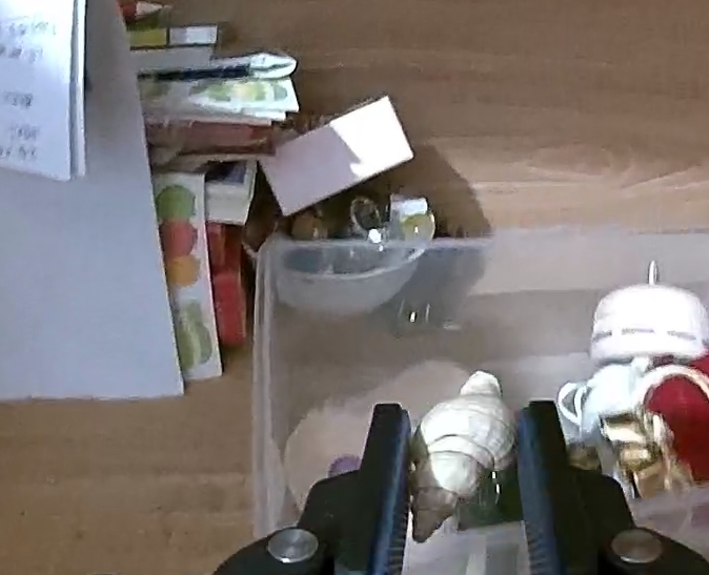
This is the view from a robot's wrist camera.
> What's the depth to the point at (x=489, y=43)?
36.0 cm
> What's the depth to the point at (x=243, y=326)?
32.2 cm
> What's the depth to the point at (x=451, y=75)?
37.0 cm
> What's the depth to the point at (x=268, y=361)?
23.2 cm
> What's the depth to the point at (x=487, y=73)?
37.1 cm
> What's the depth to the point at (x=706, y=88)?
39.1 cm
